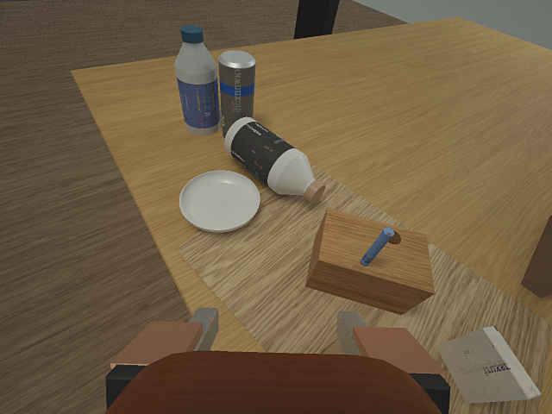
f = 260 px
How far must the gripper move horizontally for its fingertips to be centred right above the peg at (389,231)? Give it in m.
0.125
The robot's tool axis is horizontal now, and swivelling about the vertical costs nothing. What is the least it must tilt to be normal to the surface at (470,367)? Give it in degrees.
0
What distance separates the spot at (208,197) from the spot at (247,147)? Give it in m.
0.090
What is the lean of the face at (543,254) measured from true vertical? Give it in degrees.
0
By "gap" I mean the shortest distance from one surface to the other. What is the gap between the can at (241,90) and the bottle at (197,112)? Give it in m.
0.011
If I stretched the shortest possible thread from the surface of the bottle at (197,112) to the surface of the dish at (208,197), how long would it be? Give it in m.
0.112
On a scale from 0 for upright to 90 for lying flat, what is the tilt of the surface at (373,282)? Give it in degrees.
0
